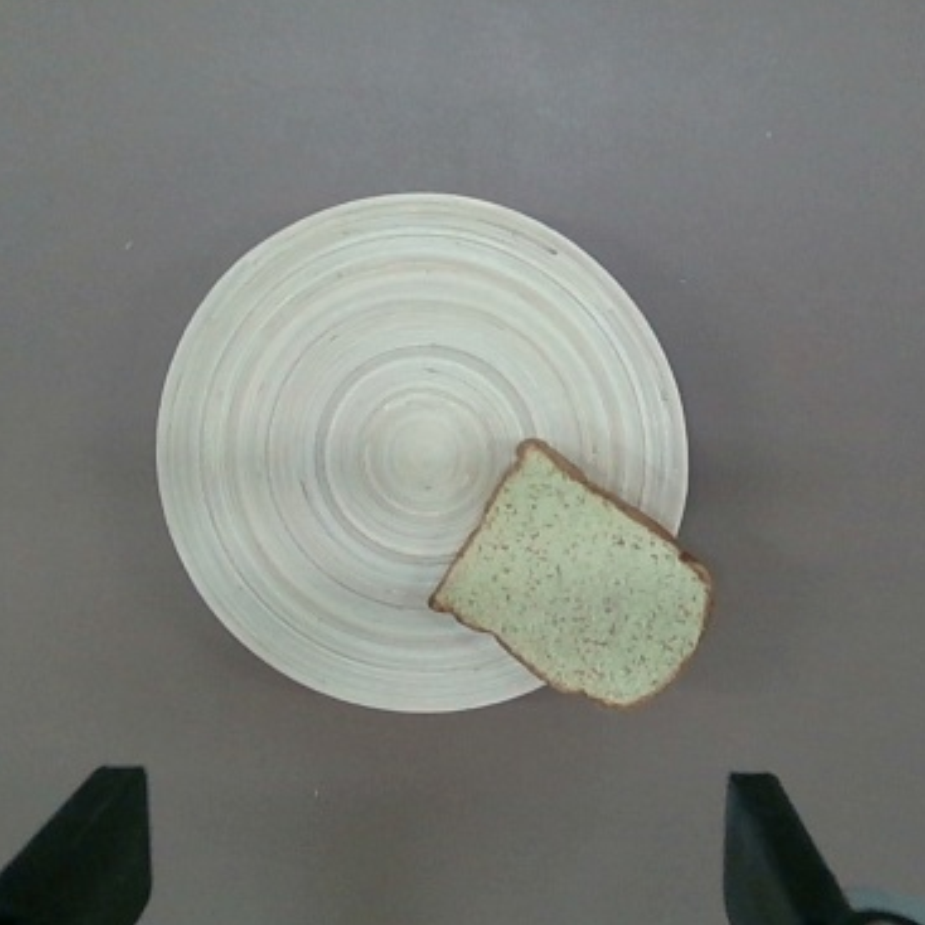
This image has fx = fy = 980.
lateral correction for the plate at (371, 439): left
the plate vertical offset from gripper line, gripper frame (mm; positive means down): -15
the plate observed depth (mm): 580
